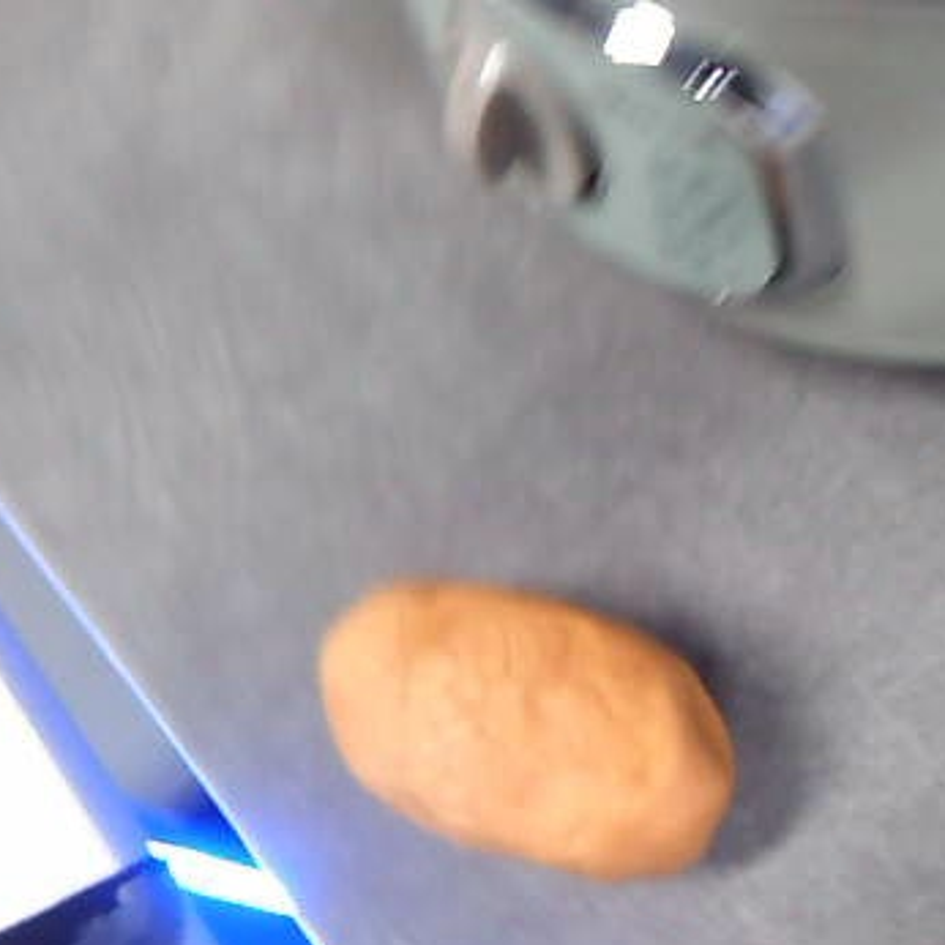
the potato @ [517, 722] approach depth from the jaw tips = 10.4 centimeters.
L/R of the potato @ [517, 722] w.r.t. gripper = Left.
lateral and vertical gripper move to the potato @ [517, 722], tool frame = Left 2.2 centimeters and down 2.7 centimeters.
